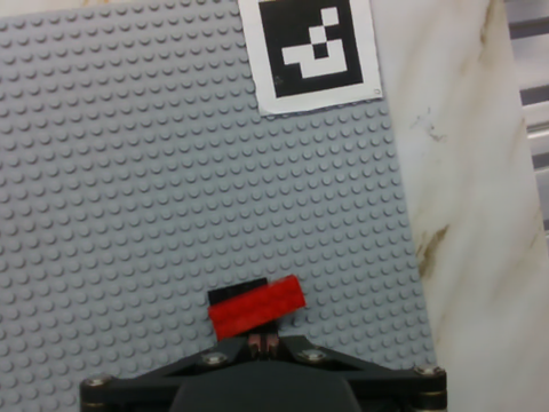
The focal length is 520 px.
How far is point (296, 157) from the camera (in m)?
0.280
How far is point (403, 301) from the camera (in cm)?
29.5
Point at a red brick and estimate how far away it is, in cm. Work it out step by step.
Pixel: (257, 308)
Endpoints: (213, 324), (301, 290)
Size in pixels = √((301 − 213)² + (324 − 290)²) = 94 px
Actual size ≈ 4.8 cm
Distance = focal length × actual size ÷ size in pixels = 520 × 4.8 ÷ 94 = 26.6 cm
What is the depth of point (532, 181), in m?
0.314
